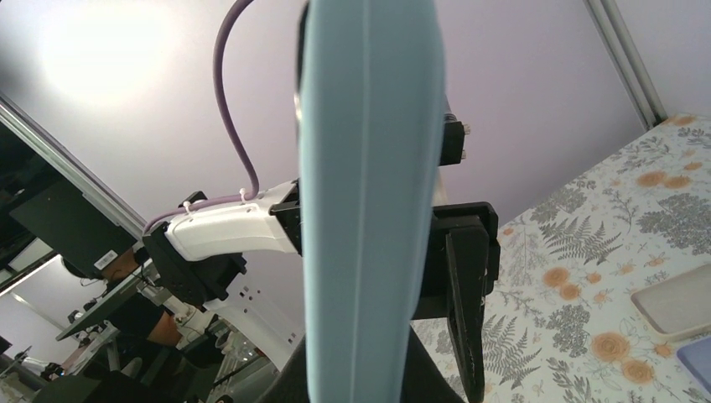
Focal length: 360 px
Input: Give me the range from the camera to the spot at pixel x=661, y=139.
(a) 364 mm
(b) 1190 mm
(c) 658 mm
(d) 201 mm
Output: (c)
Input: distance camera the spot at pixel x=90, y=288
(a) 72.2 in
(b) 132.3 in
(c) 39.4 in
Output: (b)
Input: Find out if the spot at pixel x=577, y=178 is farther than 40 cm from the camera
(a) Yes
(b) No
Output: (a)
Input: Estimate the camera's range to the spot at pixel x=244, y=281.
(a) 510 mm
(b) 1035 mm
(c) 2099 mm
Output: (a)
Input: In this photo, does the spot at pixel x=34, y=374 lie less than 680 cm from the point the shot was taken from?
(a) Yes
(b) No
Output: (a)
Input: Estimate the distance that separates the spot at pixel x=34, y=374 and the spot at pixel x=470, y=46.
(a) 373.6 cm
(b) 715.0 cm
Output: (a)
